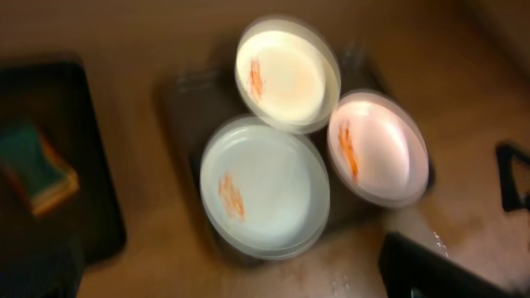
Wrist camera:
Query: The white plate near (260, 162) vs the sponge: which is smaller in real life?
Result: sponge
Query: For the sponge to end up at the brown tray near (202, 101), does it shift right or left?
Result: right
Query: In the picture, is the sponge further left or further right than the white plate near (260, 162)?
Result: left
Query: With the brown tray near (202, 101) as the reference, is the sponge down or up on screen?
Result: down
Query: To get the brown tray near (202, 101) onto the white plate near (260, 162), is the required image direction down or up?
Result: down
